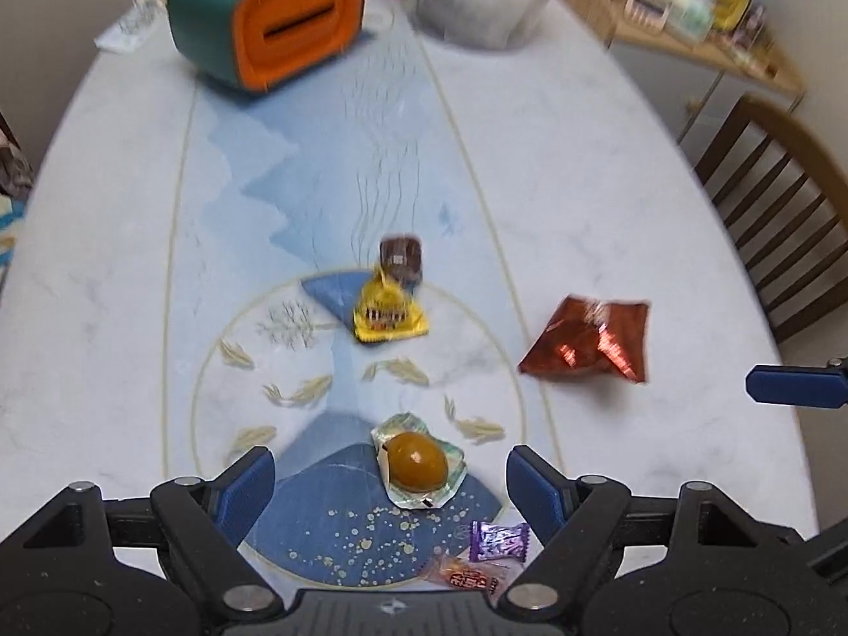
farther item, the wooden chair vs the orange candy at pixel <464, 574> ... The wooden chair.
the red foil bag depth value ... 33.0 cm.
estimated depth of the yellow packet ... 35.9 cm.
width across the red foil bag ... 6.0 cm.
measured depth of the purple candy at pixel <499, 541> ... 31.5 cm.
